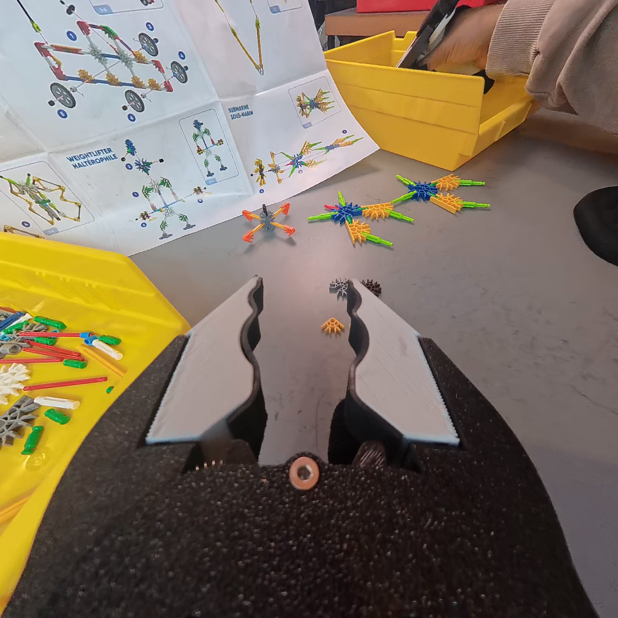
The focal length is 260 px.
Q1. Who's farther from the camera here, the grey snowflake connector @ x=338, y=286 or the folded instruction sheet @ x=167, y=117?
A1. The folded instruction sheet is farther.

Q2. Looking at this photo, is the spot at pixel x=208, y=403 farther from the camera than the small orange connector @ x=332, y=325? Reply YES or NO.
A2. NO.

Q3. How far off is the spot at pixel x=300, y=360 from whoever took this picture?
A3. About 20.7 centimetres.

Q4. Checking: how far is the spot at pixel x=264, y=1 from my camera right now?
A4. 32.0 centimetres.

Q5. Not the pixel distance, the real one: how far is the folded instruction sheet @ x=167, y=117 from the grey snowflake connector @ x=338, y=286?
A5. 27.3 centimetres

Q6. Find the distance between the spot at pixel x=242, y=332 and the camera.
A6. Around 9.5 centimetres.

